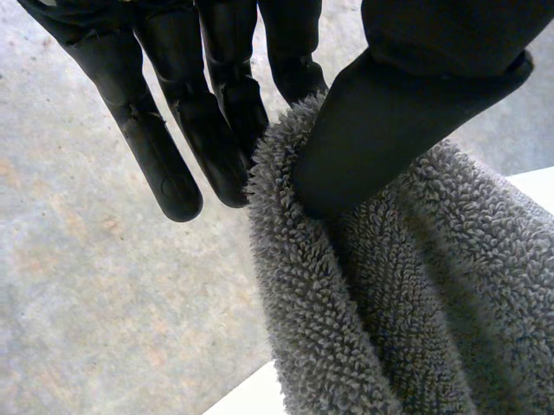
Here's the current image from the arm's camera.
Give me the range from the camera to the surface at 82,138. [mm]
647 mm

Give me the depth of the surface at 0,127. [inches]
23.9 in

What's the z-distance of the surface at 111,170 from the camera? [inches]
25.9 in

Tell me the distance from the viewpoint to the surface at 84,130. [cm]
64.9 cm

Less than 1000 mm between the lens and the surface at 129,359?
Yes

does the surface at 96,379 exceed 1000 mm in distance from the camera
No

